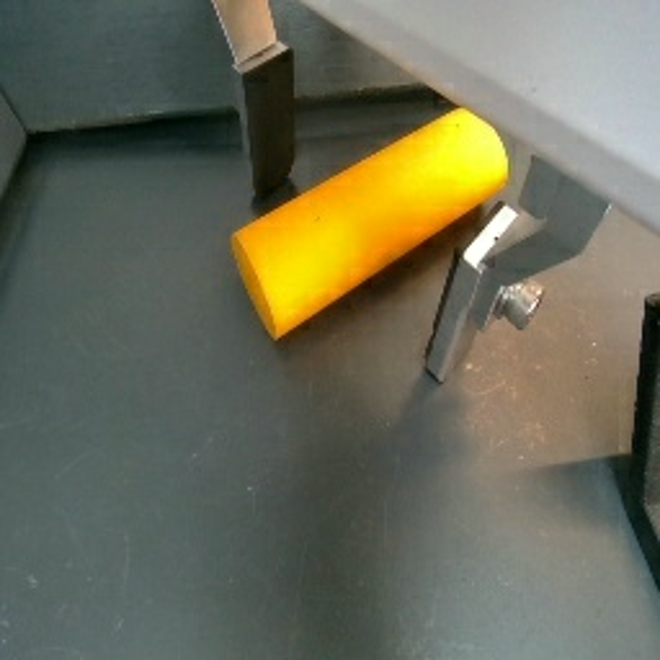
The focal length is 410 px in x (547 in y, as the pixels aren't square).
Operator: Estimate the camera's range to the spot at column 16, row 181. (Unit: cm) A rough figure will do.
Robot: About 17 centimetres.
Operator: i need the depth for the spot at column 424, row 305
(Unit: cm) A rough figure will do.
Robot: About 14 centimetres.
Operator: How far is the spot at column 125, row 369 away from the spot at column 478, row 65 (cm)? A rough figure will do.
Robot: About 12 centimetres.
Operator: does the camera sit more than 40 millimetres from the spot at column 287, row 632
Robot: Yep.
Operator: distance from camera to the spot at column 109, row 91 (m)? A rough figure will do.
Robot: About 0.18 metres.
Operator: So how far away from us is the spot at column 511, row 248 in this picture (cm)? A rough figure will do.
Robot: About 10 centimetres.
